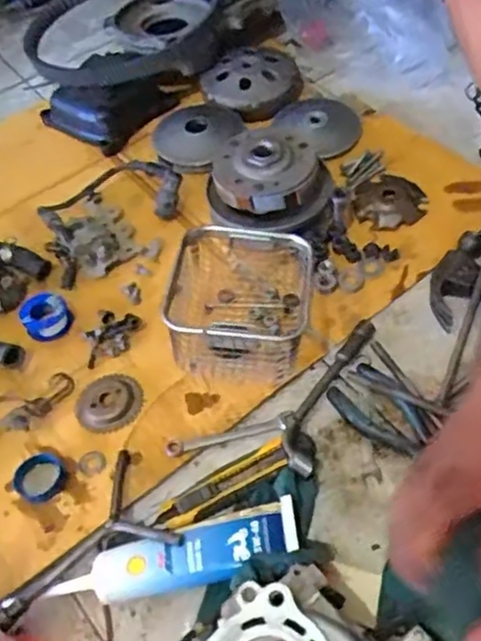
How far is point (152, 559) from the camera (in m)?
0.506
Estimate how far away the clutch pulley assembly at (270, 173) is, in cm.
74.5
